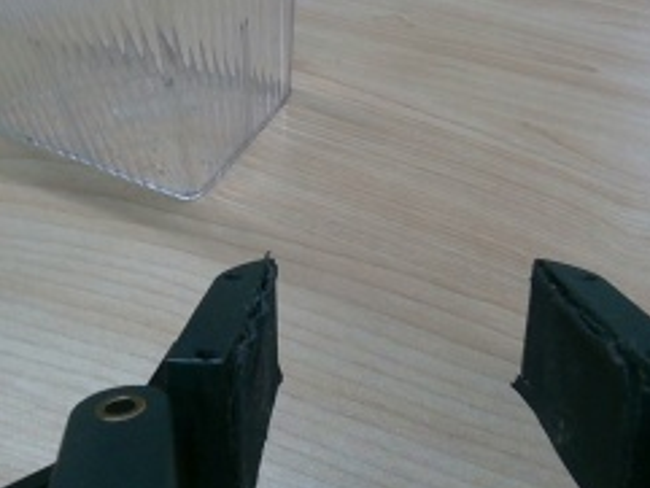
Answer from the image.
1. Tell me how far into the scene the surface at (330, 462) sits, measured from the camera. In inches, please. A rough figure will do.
6 inches
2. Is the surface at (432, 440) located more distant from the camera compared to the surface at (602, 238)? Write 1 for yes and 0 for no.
0
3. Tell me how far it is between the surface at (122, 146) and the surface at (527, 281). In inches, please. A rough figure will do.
6 inches
